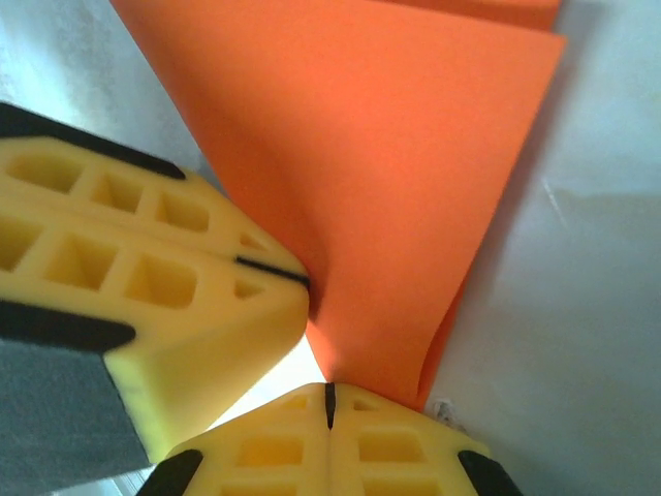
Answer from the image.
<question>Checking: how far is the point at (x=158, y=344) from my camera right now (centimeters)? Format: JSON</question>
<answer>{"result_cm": 5.7}</answer>
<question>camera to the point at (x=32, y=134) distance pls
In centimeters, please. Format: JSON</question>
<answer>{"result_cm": 7.6}</answer>
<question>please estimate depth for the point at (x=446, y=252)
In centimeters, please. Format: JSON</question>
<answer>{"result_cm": 6.4}</answer>
